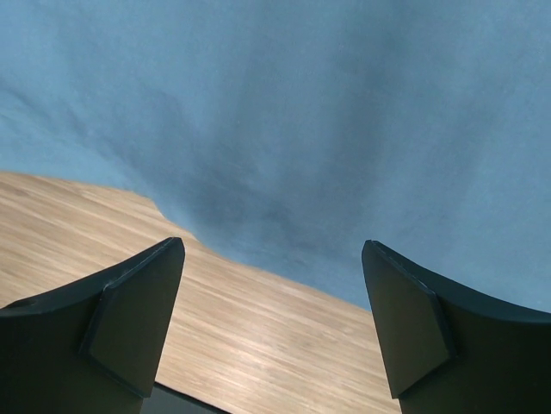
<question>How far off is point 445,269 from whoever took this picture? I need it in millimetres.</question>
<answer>I'd estimate 185 mm.</answer>
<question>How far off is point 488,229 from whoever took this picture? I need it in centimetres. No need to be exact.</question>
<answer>Somewhere near 17 cm.</answer>
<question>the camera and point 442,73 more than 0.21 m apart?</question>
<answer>no</answer>
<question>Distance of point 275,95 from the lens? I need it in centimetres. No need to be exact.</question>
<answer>It's 17 cm away.</answer>
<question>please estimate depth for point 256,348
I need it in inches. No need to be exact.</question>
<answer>I'd say 9 in.</answer>
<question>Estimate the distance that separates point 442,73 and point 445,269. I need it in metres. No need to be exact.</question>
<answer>0.10 m or so.</answer>
